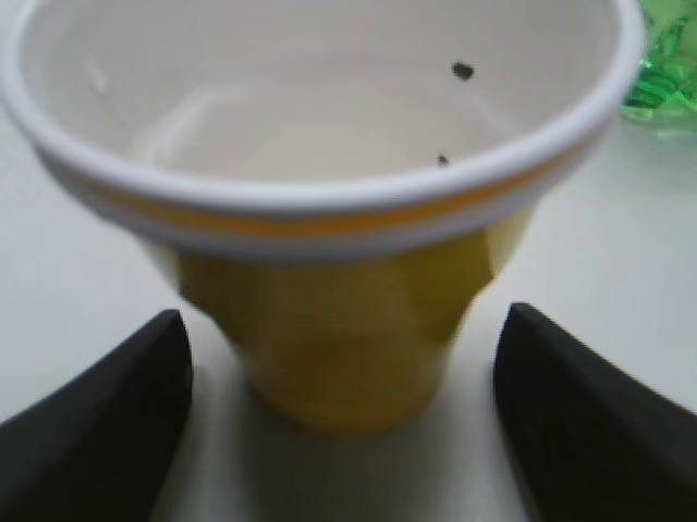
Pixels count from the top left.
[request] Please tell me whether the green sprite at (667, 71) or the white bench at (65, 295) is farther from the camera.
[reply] green sprite
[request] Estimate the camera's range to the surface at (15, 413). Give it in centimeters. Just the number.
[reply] 12.1
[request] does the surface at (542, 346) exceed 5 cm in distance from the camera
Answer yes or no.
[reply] yes
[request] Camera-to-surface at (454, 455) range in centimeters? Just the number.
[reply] 10.7
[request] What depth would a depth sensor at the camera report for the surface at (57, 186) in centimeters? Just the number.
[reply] 16.6
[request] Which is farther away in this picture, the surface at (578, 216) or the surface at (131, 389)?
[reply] surface at (578, 216)
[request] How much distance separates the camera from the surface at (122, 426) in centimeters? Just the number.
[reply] 8.6
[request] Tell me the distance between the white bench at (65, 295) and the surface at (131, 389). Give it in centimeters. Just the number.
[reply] 6.7
